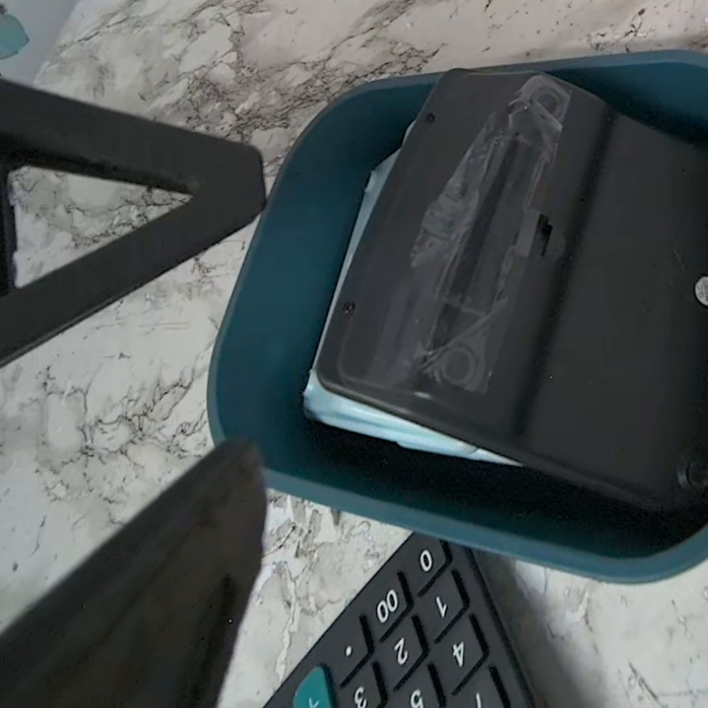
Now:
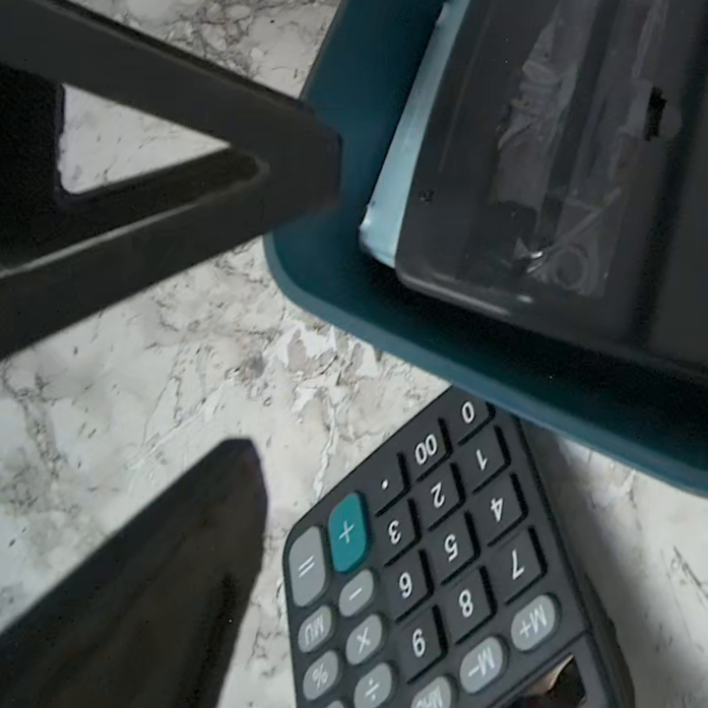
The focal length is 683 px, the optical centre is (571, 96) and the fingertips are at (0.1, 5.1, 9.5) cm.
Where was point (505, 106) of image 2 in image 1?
[420, 232]
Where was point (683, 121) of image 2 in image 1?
[567, 246]
